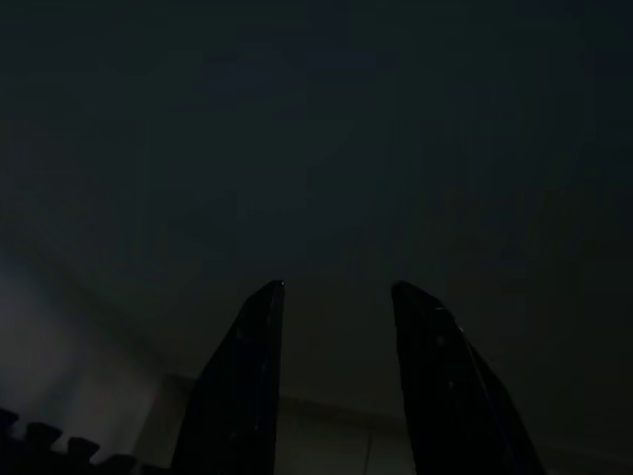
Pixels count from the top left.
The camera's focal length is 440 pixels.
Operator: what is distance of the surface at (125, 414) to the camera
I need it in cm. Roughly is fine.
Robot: 79 cm, roughly.
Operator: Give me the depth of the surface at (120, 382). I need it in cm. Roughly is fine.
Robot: 77 cm.
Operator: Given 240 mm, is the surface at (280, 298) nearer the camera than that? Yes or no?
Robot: yes
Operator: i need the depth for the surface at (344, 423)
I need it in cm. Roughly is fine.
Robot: Close to 81 cm.
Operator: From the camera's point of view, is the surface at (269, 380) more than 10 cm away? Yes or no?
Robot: no
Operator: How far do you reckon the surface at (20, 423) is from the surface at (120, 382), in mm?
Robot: Straight line: 260 mm.
